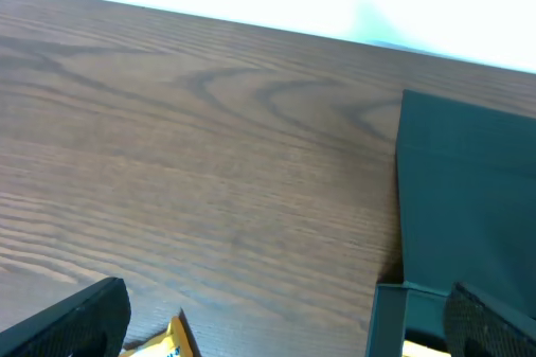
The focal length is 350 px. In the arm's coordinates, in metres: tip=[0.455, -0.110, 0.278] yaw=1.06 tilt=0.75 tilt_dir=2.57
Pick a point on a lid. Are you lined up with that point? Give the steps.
Lid: pixel (478, 186)
Spot straight below the gripper: (266, 285)
Gap right in the picture ~ 0.235 m
Gap up in the picture ~ 0.108 m
Picture right, in the arm's axes = (cos(yaw), sin(yaw)) = (cos(1.06), sin(1.06)) = (0.489, 0.872)
Picture up, in the arm's axes = (-sin(yaw), cos(yaw)) = (-0.872, 0.489)
Move = gap right * picture right + gap up * picture up = 0.235 * (0.489, 0.872) + 0.108 * (-0.872, 0.489) = (0.021, 0.258) m
New position = tip + move = (0.455, -0.110) + (0.021, 0.258) = (0.476, 0.148) m
Distance to move = sqrt(0.021**2 + 0.258**2) = 0.259 m
Lined up (within 0.02 m)? 0.259 >= 0.02, so no
